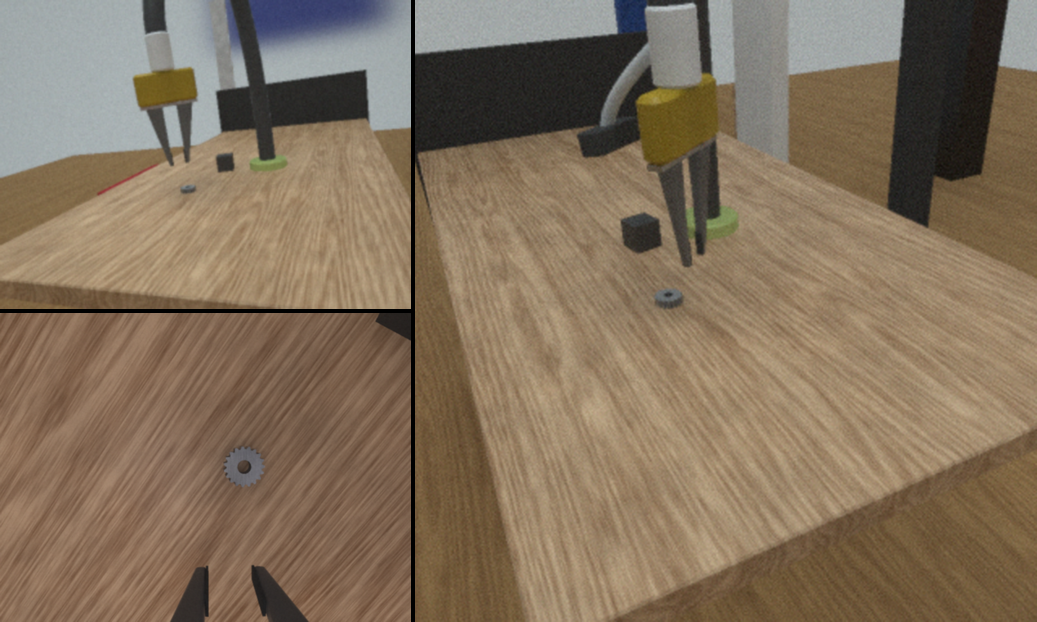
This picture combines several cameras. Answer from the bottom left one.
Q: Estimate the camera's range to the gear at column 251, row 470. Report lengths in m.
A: about 0.176 m
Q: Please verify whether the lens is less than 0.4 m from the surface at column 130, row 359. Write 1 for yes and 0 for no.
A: 1
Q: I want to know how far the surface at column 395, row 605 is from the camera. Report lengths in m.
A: about 0.205 m
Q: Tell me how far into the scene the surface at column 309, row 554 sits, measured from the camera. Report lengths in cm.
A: about 19.7 cm
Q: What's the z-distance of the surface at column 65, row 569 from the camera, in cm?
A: about 19.8 cm
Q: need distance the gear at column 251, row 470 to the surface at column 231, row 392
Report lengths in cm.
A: about 6.4 cm
